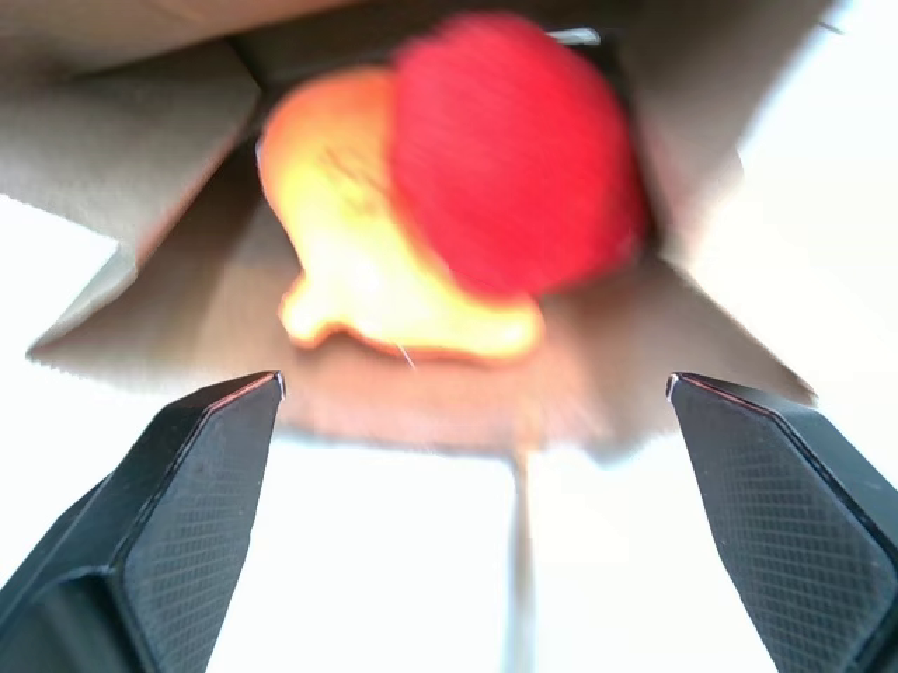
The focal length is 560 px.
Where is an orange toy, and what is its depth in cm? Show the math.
Position in the image: (372, 281)
Edges: (279, 106), (434, 353)
Size in pixels = √((434 - 279)² + (353 - 106)²) = 292 px
Physical size ≈ 9.0 cm
Distance = focal length · physical size / size in pixels = 560 · 9.0 / 292 = 17.3 cm
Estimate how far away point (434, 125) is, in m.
0.152
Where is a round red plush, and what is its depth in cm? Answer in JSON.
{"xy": [512, 164], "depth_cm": 15.0}
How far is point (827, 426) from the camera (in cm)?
6.9
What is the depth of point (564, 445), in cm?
15.0
